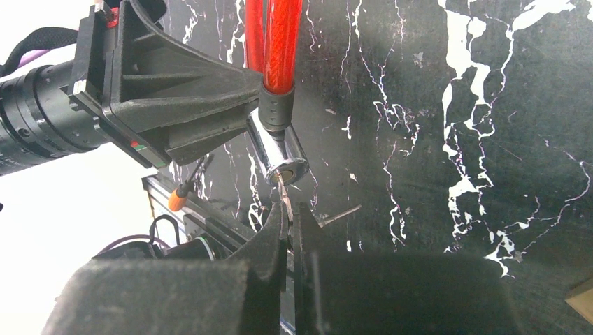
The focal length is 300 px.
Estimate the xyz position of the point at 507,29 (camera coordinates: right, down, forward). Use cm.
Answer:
(9.1, -6.1, 13.0)

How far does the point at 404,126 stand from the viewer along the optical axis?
17.7cm

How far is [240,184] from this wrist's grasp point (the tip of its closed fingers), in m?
0.203

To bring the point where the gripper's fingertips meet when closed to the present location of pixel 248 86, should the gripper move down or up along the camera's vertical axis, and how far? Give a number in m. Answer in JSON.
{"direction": "up", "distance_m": 0.065}

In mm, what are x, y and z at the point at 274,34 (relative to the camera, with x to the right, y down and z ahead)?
(-9, -52, 114)

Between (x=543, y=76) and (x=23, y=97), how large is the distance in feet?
0.888

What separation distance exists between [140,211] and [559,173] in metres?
0.721

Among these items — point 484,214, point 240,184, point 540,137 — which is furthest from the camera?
point 240,184

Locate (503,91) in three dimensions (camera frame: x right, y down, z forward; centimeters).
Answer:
(9.3, -3.6, 13.6)

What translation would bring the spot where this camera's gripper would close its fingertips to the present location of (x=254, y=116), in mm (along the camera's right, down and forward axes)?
(-15, -47, 17)

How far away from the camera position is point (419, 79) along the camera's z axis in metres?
0.164

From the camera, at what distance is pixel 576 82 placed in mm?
117

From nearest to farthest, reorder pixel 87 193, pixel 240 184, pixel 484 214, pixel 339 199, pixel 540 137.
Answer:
pixel 540 137
pixel 484 214
pixel 339 199
pixel 240 184
pixel 87 193

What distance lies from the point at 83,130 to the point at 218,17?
177 mm

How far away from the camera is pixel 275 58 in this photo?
0.399 ft

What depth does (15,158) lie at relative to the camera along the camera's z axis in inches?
7.59

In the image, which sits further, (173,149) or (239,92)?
(173,149)

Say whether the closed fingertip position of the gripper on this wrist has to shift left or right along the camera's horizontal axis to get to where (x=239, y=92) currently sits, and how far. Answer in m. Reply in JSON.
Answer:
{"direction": "left", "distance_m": 0.024}

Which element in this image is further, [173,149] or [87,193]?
[87,193]

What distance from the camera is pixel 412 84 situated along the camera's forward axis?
0.167 m

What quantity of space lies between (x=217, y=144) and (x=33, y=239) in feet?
1.891

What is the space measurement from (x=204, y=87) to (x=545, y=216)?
0.183m

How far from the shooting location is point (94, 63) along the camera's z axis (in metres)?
0.166

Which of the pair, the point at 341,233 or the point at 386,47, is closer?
the point at 386,47

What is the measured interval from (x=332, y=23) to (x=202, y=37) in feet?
0.631

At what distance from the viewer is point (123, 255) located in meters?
0.364

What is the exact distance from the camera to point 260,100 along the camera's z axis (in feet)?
0.475
